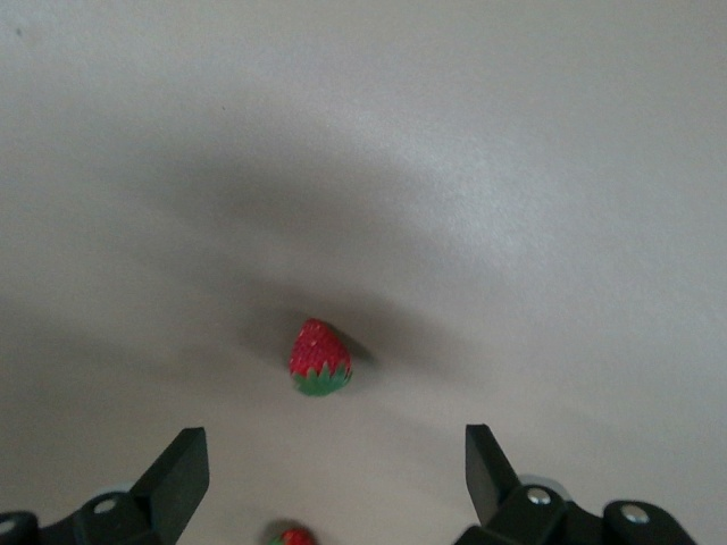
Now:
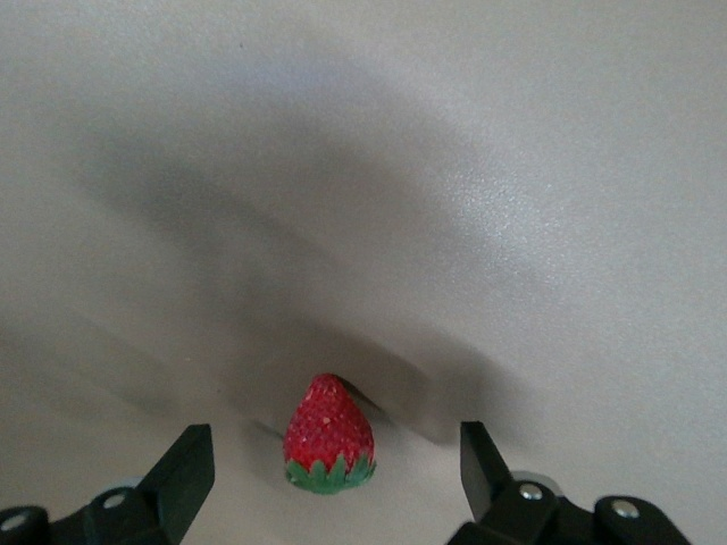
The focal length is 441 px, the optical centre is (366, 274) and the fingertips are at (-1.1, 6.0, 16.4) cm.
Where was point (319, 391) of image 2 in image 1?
[308, 328]
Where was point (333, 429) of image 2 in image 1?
[318, 348]
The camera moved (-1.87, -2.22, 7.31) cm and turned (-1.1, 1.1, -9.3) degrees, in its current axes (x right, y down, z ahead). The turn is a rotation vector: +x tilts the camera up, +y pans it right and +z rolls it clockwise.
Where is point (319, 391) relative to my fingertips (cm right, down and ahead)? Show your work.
In image 1: (308, 328)
Lens distortion: small
Without the rotation = (308, 328) rotated by (1.1, -1.1, 9.3) degrees = (292, 309)
Parallax in y = 309 - 391 = -82 px
Pixels from centre = 309 - 274 = 35 px
Depth = (focal length * move down - pixels from centre * move ahead) / parallax = (441 * (-2.22) - 35 * 7.31) / (-82) = (-979.02 - 255.85) / (-82) = -1234.87 / (-82) = 15.1 cm
Right of the camera = (x - centre x) * depth / focal length = (319 - 366) * 15.1 / 441 = -1.6 cm
Down from the camera = (y - centre y) * depth / focal length = (391 - 274) * 15.1 / 441 = 4.0 cm
Offset = (right, down, depth) - fingertips = (-1.6, 4.0, 15.1) - (-1.1, 6.0, 16.4) = (-0.5, -2.0, -1.3) cm
Between the fingers? no
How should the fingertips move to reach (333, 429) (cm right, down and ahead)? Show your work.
In image 1: (318, 348)
Lens distortion: small
Without the rotation = (318, 348) rotated by (1.1, -1.1, 9.3) degrees = (299, 330)
Parallax in y = 330 - 429 = -99 px
Pixels from centre = 330 - 274 = 56 px
Depth = (focal length * move down - pixels from centre * move ahead) / parallax = (441 * (-2.22) - 56 * 7.31) / (-99) = (-979.02 - 409.36) / (-99) = -1388.38 / (-99) = 14.0 cm
Right of the camera = (x - centre x) * depth / focal length = (333 - 366) * 14.0 / 441 = -1.0 cm
Down from the camera = (y - centre y) * depth / focal length = (429 - 274) * 14.0 / 441 = 4.9 cm
Offset = (right, down, depth) - fingertips = (-1.0, 4.9, 14.0) - (-1.1, 6.0, 16.4) = (0.1, -1.1, -2.4) cm
Between the fingers? maybe
